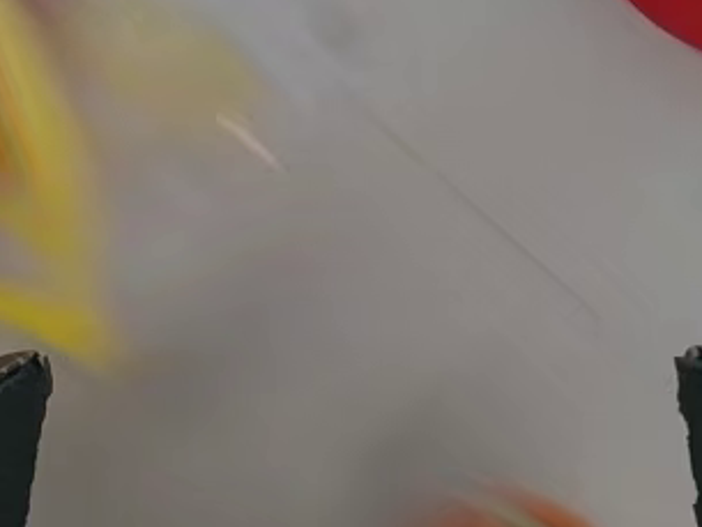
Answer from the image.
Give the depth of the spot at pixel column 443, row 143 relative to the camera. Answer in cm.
Approximately 28.2 centimeters.
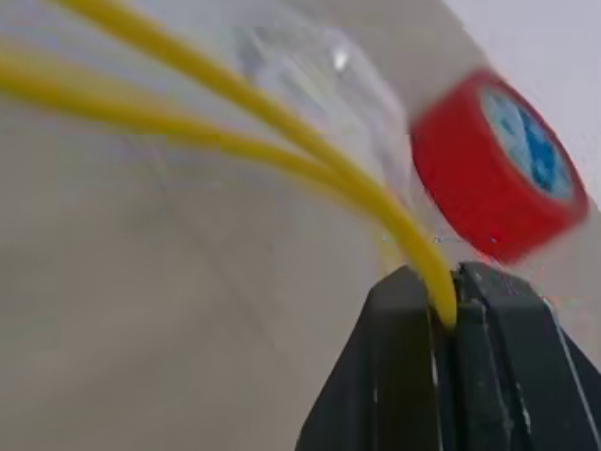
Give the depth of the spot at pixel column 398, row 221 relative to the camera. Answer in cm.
Approximately 8.3 centimeters.
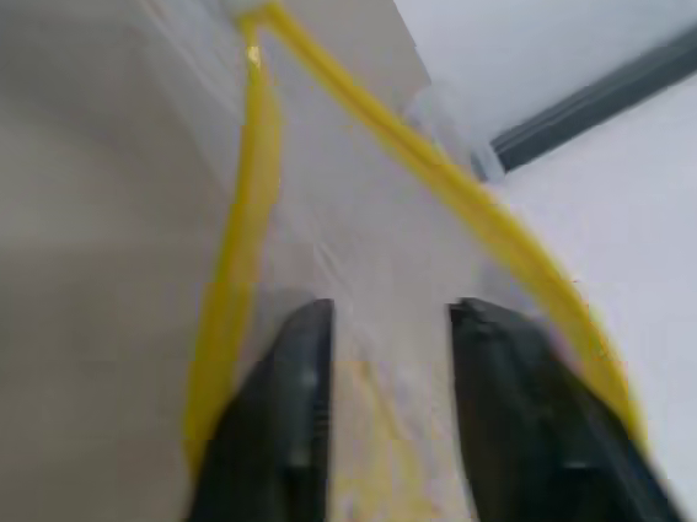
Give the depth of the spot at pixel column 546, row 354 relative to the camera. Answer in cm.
Approximately 7.1 centimeters.
